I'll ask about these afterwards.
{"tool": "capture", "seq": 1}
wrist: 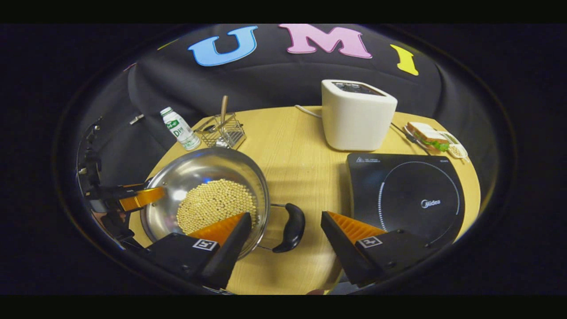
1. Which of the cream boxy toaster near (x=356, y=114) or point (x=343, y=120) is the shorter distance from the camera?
The cream boxy toaster near (x=356, y=114)
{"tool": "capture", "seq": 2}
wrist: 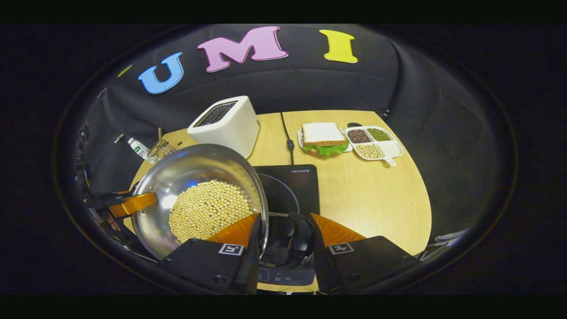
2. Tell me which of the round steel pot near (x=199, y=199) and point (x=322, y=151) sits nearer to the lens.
The round steel pot near (x=199, y=199)
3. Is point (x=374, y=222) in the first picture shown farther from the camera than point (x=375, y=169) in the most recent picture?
No
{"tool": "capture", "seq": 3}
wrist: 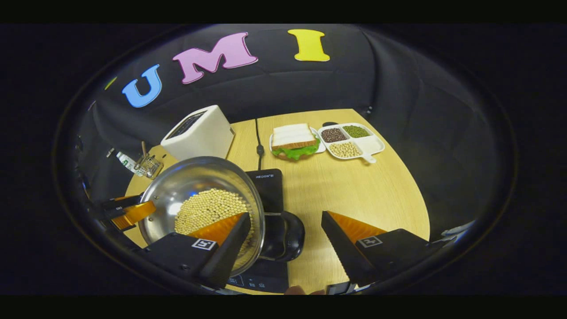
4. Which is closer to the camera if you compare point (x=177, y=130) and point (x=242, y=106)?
Point (x=177, y=130)
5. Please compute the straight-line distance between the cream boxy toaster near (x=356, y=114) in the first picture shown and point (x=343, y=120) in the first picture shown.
Approx. 3.1 centimetres
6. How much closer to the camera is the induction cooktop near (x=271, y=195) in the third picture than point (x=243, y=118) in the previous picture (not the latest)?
6.9 centimetres
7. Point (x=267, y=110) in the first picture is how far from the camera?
Approx. 46.5 centimetres
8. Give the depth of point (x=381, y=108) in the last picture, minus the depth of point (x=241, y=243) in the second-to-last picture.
41.6 centimetres
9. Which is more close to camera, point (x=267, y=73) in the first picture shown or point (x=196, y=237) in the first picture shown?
Point (x=196, y=237) in the first picture shown
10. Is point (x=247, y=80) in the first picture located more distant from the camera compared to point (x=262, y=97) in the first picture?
No
